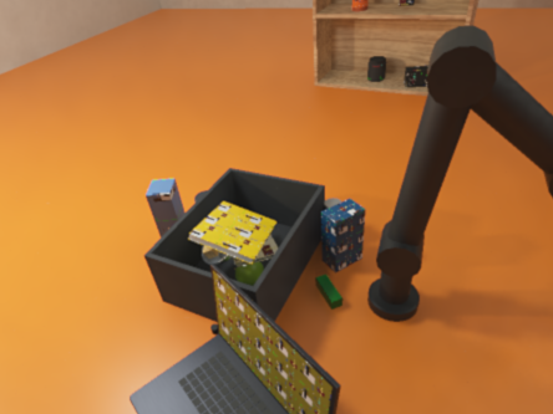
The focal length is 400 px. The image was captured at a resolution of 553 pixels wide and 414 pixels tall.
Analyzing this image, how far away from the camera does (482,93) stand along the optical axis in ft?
1.918

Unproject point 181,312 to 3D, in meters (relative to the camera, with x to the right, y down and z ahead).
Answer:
(-0.242, 0.269, 0.996)

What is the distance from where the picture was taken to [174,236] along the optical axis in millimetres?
1005

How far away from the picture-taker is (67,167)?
165.4 cm

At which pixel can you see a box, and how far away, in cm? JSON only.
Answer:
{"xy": [165, 204], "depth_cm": 106.9}

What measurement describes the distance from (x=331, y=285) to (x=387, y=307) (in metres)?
0.142

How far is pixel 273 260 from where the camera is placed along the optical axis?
0.879m

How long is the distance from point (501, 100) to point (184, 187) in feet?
3.524

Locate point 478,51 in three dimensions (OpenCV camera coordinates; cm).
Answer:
(26.6, -20.5, 55.5)

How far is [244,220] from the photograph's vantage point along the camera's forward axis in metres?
1.027

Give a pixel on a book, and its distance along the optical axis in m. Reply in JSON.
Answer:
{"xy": [234, 231], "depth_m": 0.956}

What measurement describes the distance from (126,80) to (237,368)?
2131 mm

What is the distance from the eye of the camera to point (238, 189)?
4.024ft

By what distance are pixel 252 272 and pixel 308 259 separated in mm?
179

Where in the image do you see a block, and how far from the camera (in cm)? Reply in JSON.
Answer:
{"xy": [329, 291], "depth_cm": 97.5}

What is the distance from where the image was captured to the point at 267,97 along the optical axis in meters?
2.030

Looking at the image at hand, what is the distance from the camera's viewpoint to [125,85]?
7.826 feet
